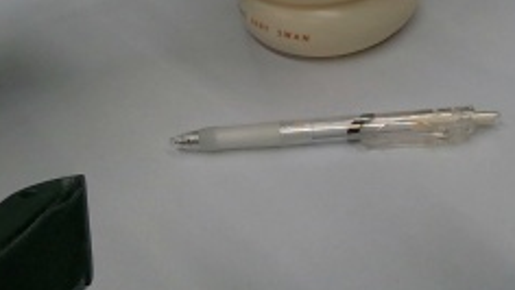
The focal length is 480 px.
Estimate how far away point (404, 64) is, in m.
0.242
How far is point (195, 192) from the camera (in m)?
0.212
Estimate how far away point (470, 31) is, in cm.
25.1
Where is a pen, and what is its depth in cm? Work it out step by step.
Location: (426, 127)
Opposite edges: (176, 146), (495, 122)
Size in the image = √((495 − 176)² + (146 − 122)²) = 320 px
True size ≈ 14.5 cm
Distance from the camera = focal length × true size ÷ size in the image = 480 × 14.5 ÷ 320 = 21.8 cm
